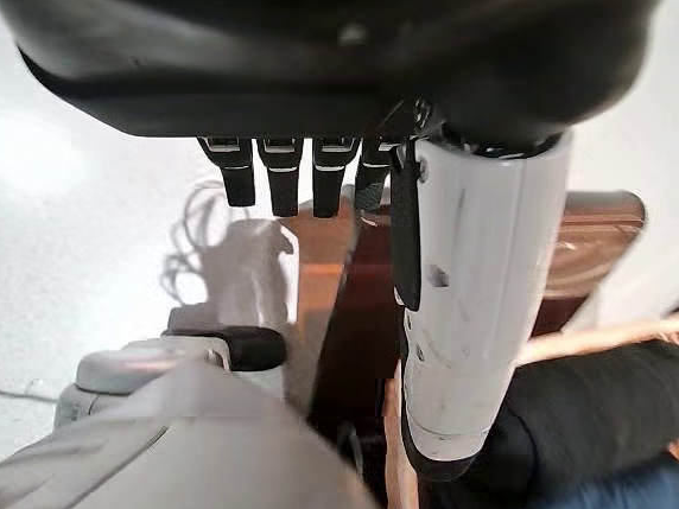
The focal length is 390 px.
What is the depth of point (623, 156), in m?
0.80
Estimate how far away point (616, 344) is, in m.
0.27
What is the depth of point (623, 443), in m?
0.25
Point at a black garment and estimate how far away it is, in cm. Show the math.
Position in the image: (579, 418)
Endpoints: (561, 358), (585, 479)
Size in pixels = sqrt((585 - 561)**2 + (479 - 358)**2) = 123 px
True size ~ 7.4 cm
Depth = focal length * true size / size in pixels = 390 * 7.4 / 123 = 23.5 cm
